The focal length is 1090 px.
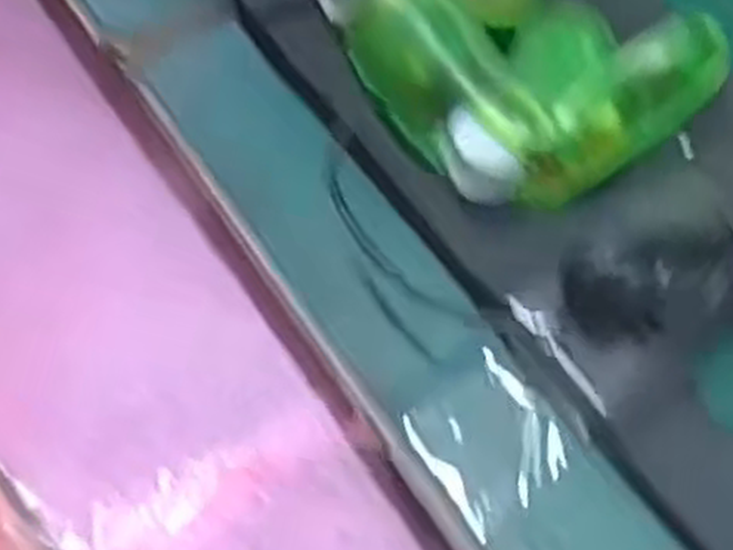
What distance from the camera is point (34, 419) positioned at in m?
0.493

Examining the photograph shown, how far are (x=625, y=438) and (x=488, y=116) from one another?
113 millimetres

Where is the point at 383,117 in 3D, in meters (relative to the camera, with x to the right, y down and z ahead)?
(0.007, -0.055, 0.384)

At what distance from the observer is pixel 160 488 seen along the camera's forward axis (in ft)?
1.548

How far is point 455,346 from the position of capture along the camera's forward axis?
384 mm

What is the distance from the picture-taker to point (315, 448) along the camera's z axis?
1.541 feet

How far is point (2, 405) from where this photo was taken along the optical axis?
1.638 feet

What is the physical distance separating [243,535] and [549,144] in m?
0.214

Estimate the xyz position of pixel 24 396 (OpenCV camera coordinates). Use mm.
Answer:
(-145, 52, 499)

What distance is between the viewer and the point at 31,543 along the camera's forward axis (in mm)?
465

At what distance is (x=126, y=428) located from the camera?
1.586 feet

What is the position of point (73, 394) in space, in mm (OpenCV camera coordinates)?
(-124, 51, 495)

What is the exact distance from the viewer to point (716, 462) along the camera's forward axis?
0.336 meters

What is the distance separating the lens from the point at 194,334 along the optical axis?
49.6cm
